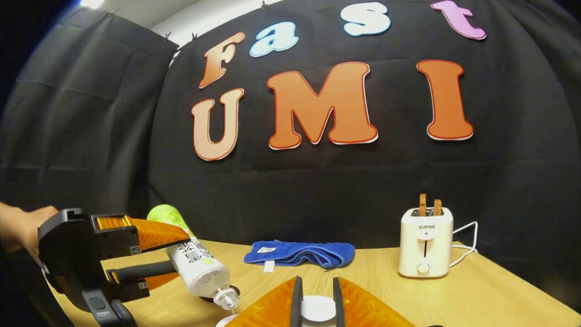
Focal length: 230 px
Query: am i right that the cream toaster at x=425, y=243 is further from camera than the spot at x=267, y=237
(Y/N)
Result: N
Query: Figure out whether the blue cloth at x=300, y=253 or the spot at x=264, y=117 is nearer the camera. Use a full sentence.
Result: Out of the spot at x=264, y=117 and the blue cloth at x=300, y=253, closest to the camera is the blue cloth at x=300, y=253.
Query: What's the range from the camera to the spot at x=471, y=222? Use a full sentence.
Result: Relative to the camera, the spot at x=471, y=222 sits at a depth of 464 millimetres.
Query: Can you tell me which is farther away, the spot at x=272, y=307 or the spot at x=334, y=197? Use a full sentence.
Result: Comparing the spot at x=272, y=307 with the spot at x=334, y=197, the object at greater depth is the spot at x=334, y=197.
Query: From where this photo was taken, how far away is the spot at x=247, y=87? Use a full sentence.
Result: From the lens, the spot at x=247, y=87 is about 835 millimetres away.
